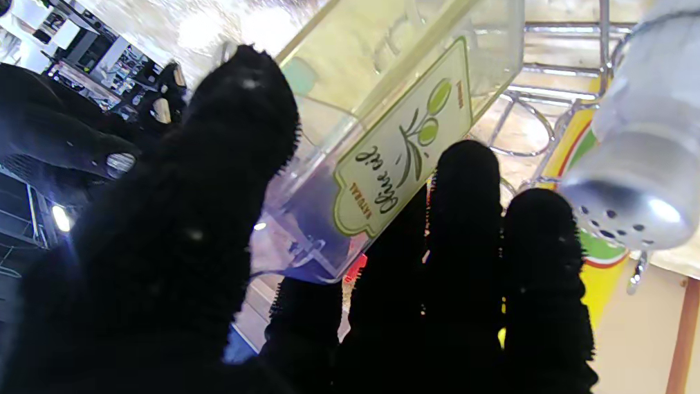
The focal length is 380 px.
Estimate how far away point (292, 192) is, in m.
0.100
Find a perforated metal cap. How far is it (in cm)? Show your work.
Pixel: (631, 185)
Edge pixels: (628, 248), (632, 132)
Size in pixels = √((632 − 628)² + (248 − 132)²) = 116 px
Physical size ≈ 3.4 cm
Depth = focal length × physical size ÷ size in pixels = 380 × 3.4 ÷ 116 = 11.1 cm
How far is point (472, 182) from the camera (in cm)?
11.3
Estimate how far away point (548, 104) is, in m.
0.224
